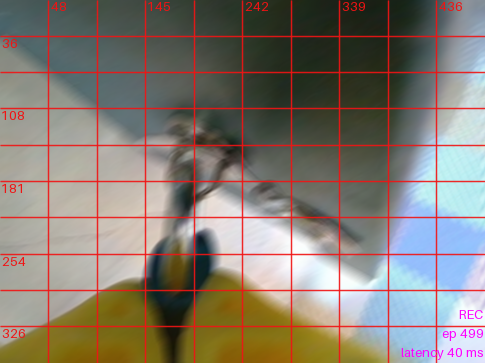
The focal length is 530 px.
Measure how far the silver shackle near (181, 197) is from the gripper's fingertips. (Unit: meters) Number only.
0.020

